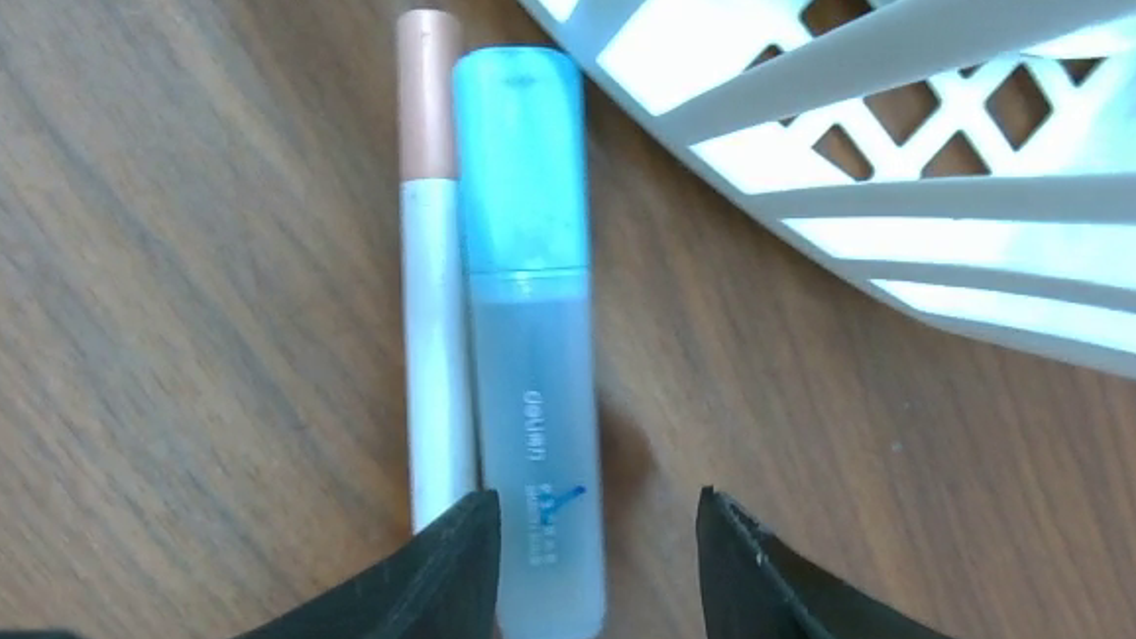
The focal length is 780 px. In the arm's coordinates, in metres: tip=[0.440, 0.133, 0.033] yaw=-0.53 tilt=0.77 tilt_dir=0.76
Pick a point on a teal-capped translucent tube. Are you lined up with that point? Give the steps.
Teal-capped translucent tube: at (531, 339)
Where the gripper would land if lowered straight down: (587, 493)
Error right in the picture ≈ -0.012 m
Error up in the picture ≈ 0.032 m
Picture right, in the arm's axes = (cos(yaw), sin(yaw)) = (cos(-0.53), sin(-0.53)) = (0.863, -0.506)
Picture up, in the arm's axes = (-sin(yaw), cos(yaw)) = (0.506, 0.863)
Move = error right × picture right + error up × picture up = -0.012 × (0.863, -0.506) + 0.032 × (0.506, 0.863) = (0.006, 0.034) m
New position = tip + move = (0.440, 0.133) + (0.006, 0.034) = (0.446, 0.167) m
Length of the move = √(0.006² + 0.034²) = 0.035 m
Lined up (within 0.02 m)? 0.035 ≥ 0.02, so no
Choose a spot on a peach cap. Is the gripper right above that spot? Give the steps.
Peach cap: at (429, 103)
Where the gripper would land if lowered straight down: (587, 493)
Error right in the picture ≈ -0.029 m
Error up in the picture ≈ 0.075 m
Picture right, in the arm's axes = (cos(yaw), sin(yaw)) = (cos(-0.53), sin(-0.53)) = (0.863, -0.506)
Picture up, in the arm's axes = (-sin(yaw), cos(yaw)) = (0.506, 0.863)
Move = error right × picture right + error up × picture up = -0.029 × (0.863, -0.506) + 0.075 × (0.506, 0.863) = (0.013, 0.079) m
New position = tip + move = (0.440, 0.133) + (0.013, 0.079) = (0.453, 0.212) m
Length of the move = √(0.013² + 0.079²) = 0.080 m
Lined up (within 0.02 m)? 0.080 ≥ 0.02, so no
